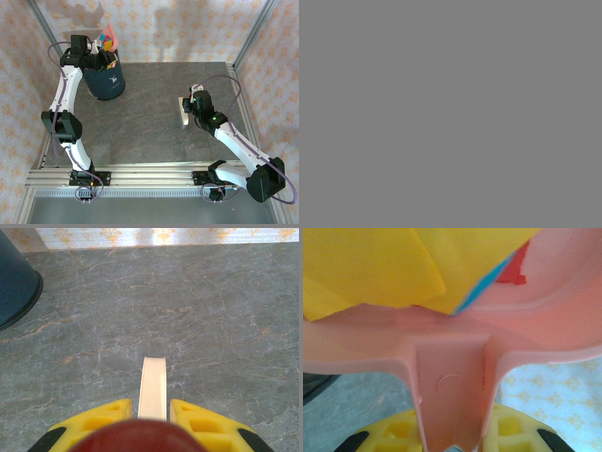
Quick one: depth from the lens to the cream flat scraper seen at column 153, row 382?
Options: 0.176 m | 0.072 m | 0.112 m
0.176 m
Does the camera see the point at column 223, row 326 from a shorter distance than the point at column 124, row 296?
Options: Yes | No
Yes
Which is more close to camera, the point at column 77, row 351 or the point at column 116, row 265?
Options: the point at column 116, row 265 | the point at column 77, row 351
the point at column 77, row 351
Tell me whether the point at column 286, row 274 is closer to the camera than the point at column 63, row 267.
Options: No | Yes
Yes
